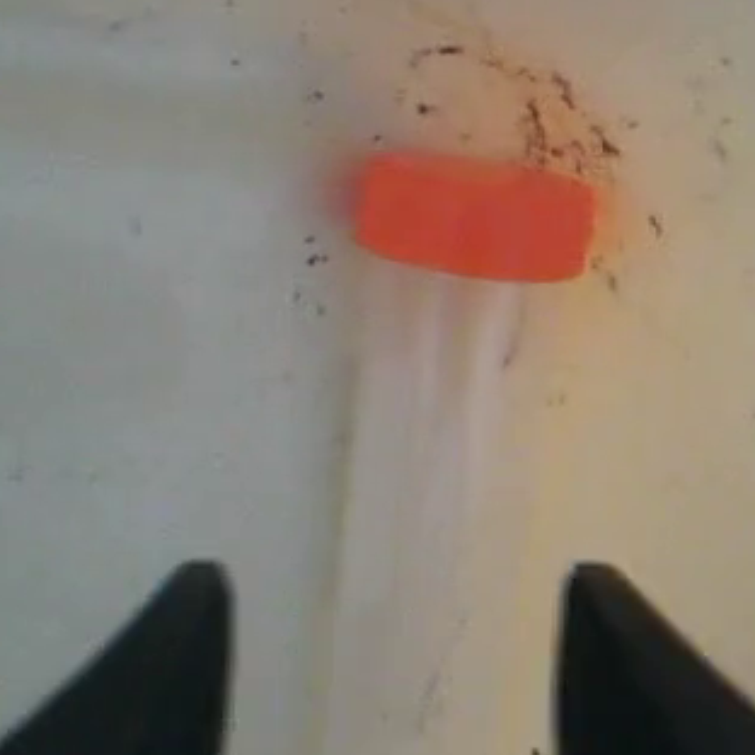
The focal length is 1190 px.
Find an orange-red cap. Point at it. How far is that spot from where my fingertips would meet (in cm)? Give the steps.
Where the fingertips would meet: pixel (403, 651), depth ≈ 12.0 cm
Orange-red cap: pixel (444, 214), depth ≈ 16.3 cm
Forward = object depth - fingertip depth = 16.3 - 12.0 = 4.3 cm
Right of the fingertips ≈ 0.5 cm
Down from the fingertips ≈ -4.8 cm
Total distance = √(forward² + right² + down²) = √(4.3² + 0.5² + (-4.8)²) = 6.5 cm
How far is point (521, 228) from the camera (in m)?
0.165
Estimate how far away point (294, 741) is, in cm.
19.8
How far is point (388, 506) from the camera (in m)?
0.194
